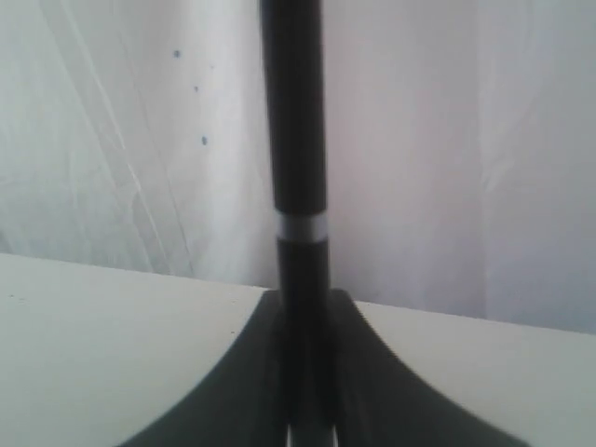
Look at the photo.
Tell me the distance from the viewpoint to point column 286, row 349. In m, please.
roughly 0.098 m
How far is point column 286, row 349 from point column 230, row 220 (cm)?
roughly 52.1 cm
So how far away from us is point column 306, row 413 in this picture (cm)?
roughly 9.9 cm
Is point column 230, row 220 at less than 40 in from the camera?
yep
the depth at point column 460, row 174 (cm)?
roughly 46.7 cm
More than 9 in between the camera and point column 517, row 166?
yep
